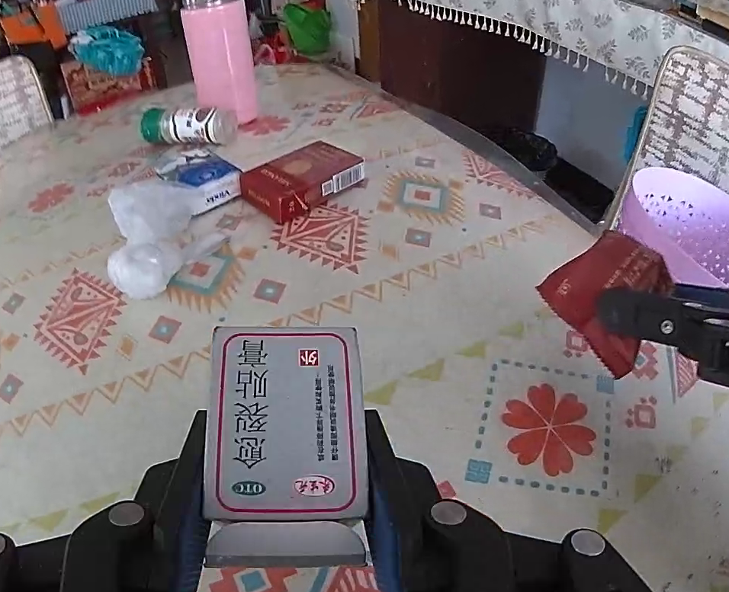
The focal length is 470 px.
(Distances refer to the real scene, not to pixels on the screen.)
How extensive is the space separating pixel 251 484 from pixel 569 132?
6.319 feet

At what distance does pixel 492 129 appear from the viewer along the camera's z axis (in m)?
1.608

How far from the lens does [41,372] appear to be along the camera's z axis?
0.241 metres

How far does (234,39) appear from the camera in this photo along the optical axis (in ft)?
1.369

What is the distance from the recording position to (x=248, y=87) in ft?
1.521

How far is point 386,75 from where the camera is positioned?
5.482 feet

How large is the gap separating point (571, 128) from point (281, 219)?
67.00 inches

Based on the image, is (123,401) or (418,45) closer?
(123,401)

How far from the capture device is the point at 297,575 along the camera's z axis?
17.2cm

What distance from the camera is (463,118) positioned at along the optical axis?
1.560 m

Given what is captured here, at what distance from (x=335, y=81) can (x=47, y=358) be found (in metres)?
0.504

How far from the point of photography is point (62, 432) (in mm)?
212

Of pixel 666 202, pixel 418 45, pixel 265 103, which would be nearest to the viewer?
pixel 666 202

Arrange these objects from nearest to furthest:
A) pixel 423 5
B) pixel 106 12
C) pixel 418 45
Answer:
pixel 423 5 < pixel 418 45 < pixel 106 12

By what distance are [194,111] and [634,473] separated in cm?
47.6

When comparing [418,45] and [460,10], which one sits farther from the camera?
[418,45]

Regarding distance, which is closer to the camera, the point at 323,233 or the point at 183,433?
the point at 183,433

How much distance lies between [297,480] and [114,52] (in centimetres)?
257.8

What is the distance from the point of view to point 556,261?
0.320 m

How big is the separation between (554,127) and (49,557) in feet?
6.565

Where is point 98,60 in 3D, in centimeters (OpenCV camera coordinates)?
(-132.1, -124.5, 191.5)

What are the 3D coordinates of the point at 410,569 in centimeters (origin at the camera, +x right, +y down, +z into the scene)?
(0.9, 4.3, 6.5)

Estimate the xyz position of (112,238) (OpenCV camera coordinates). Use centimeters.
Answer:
(-20.4, -4.9, 34.2)
